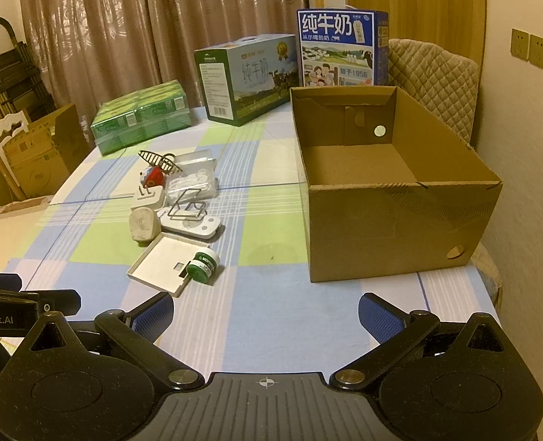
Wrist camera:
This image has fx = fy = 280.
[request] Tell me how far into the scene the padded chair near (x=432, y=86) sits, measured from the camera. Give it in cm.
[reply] The camera is 67.9 centimetres from the padded chair near (x=432, y=86).
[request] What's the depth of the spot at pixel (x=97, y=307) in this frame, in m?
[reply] Estimated at 0.307 metres.
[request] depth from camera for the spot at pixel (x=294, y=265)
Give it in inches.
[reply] 13.3 inches or so.
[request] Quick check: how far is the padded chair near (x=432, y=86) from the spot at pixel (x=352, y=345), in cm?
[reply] That's roughly 78.5 centimetres.
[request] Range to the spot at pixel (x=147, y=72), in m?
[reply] The camera is 1.433 metres from the spot at pixel (x=147, y=72).
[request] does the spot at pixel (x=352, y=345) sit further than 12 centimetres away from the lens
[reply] Yep
